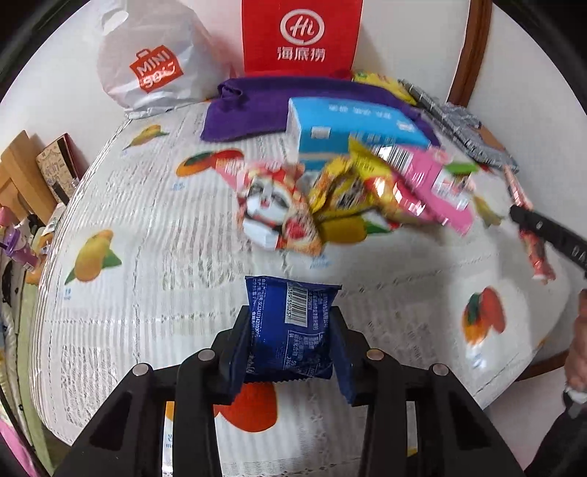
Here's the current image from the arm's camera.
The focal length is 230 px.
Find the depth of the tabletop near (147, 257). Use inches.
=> About 7 in.
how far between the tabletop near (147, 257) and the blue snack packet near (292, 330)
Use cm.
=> The distance is about 14 cm.
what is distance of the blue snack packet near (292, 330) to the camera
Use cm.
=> It's 10 cm away.
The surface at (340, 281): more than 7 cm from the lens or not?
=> yes
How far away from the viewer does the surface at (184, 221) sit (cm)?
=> Roughly 19 cm.
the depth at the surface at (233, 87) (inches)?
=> Roughly 13 in from the viewpoint.
